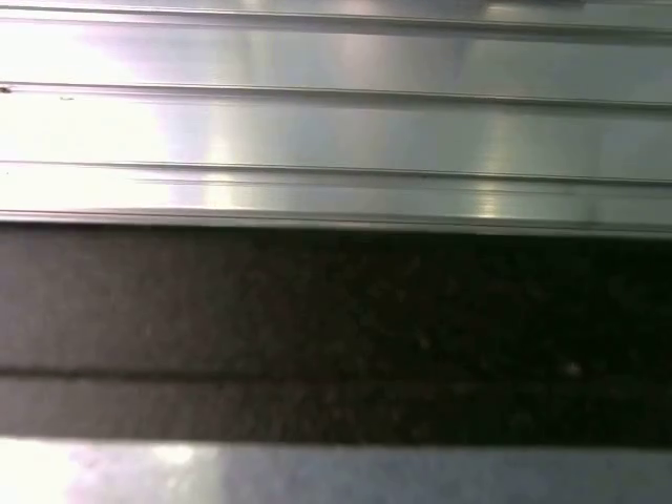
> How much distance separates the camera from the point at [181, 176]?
Approx. 8.5 inches
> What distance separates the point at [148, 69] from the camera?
Approx. 8.3 inches
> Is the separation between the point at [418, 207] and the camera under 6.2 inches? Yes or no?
No
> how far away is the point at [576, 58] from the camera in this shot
Approx. 8.4 inches
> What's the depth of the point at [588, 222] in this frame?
Approx. 8.9 inches
